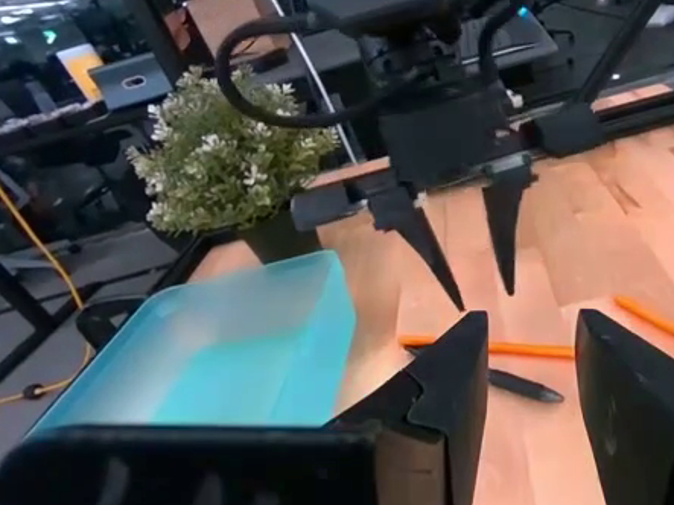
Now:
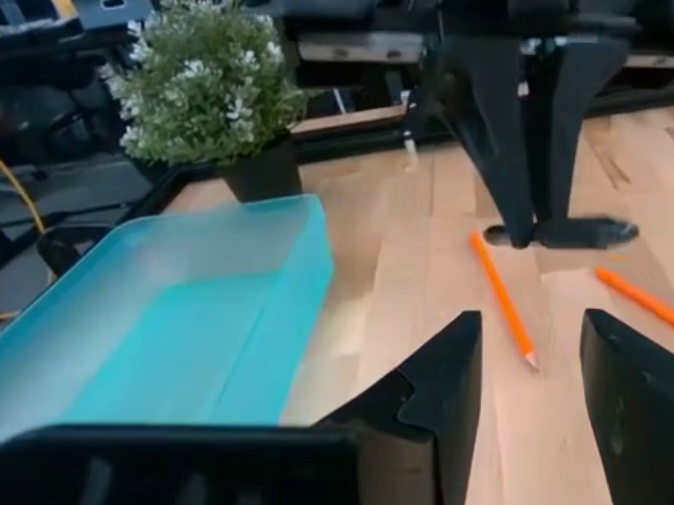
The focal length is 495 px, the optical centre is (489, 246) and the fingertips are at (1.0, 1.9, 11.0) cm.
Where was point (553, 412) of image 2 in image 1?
[578, 442]
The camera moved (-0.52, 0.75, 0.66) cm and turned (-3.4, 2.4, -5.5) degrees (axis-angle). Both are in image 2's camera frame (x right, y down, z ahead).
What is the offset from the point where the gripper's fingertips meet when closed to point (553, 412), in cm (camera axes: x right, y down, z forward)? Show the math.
Same point in image 1: (578, 442)
Lens distortion: small, but the shift is too small to rely on once the turn is undone
Estimated depth ≈ 29.2 cm
Right of the camera = (x - centre x) · depth / focal length = (553 - 489) · 29.2 / 495 = 3.8 cm
Down from the camera = (y - centre y) · depth / focal length = (412 - 246) · 29.2 / 495 = 9.8 cm
Offset = (right, down, depth) - fingertips = (3.8, 9.8, 29.2) - (1.0, 1.9, 11.0) = (2.8, 7.9, 18.2) cm
Between the fingers? no
